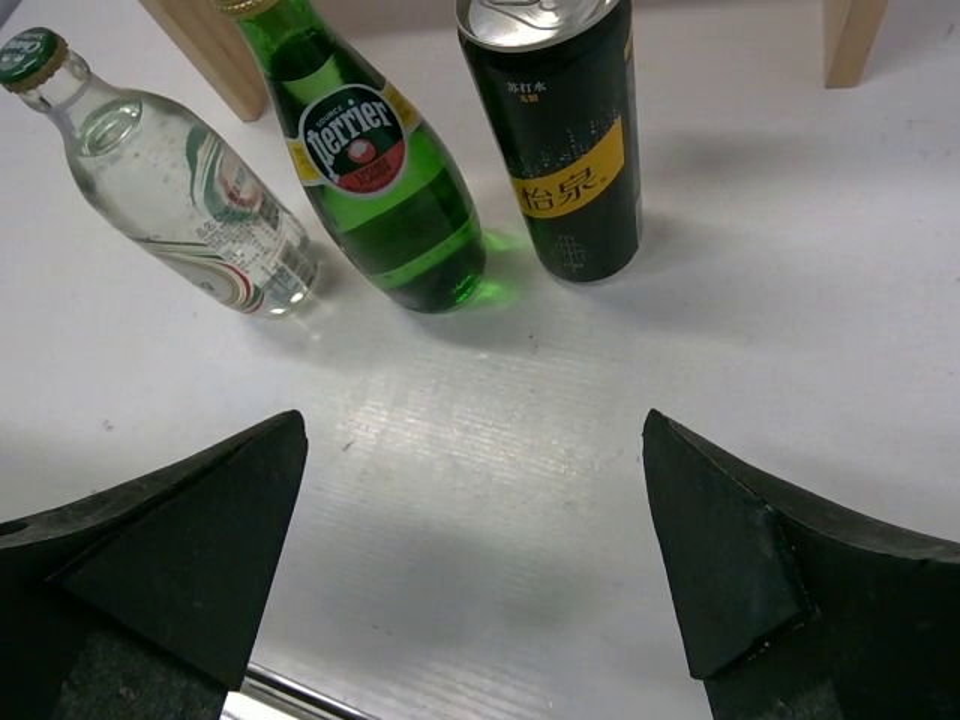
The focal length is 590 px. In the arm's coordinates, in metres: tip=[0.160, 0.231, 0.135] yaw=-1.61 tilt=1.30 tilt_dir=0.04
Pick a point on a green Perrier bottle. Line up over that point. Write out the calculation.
Green Perrier bottle: pixel (381, 180)
Going straight down, the gripper lands at: (566, 510)
Gap right in the image ≈ -0.051 m
Gap up in the image ≈ 0.114 m
Image right, in the arm's axes = (cos(yaw), sin(yaw)) = (cos(-1.61), sin(-1.61)) = (-0.039, -0.999)
Image up, in the arm's axes = (-sin(yaw), cos(yaw)) = (0.999, -0.039)
Move = gap right · image right + gap up · image up = -0.051 · (-0.039, -0.999) + 0.114 · (0.999, -0.039) = (0.116, 0.047) m
New position = tip + move = (0.160, 0.231) + (0.116, 0.047) = (0.276, 0.278) m
Distance to move = √(0.116² + 0.047²) = 0.125 m
Lined up before the move (within 0.02 m)? 0.125 ≥ 0.02, so no
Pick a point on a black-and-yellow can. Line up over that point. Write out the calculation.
Black-and-yellow can: pixel (551, 60)
Going straight down, the gripper lands at: (566, 510)
Gap right in the image ≈ 0.026 m (measured parallel to the ground, though from here the point appears left of the landing spot)
Gap up in the image ≈ 0.115 m
Image right, in the arm's axes = (cos(yaw), sin(yaw)) = (cos(-1.61), sin(-1.61)) = (-0.039, -0.999)
Image up, in the arm's axes = (-sin(yaw), cos(yaw)) = (0.999, -0.039)
Move = gap right · image right + gap up · image up = 0.026 · (-0.039, -0.999) + 0.115 · (0.999, -0.039) = (0.114, -0.030) m
New position = tip + move = (0.160, 0.231) + (0.114, -0.030) = (0.274, 0.201) m
Distance to move = √(0.114² + (-0.030)²) = 0.118 m
Lined up before the move (within 0.02 m)? 0.118 ≥ 0.02, so no
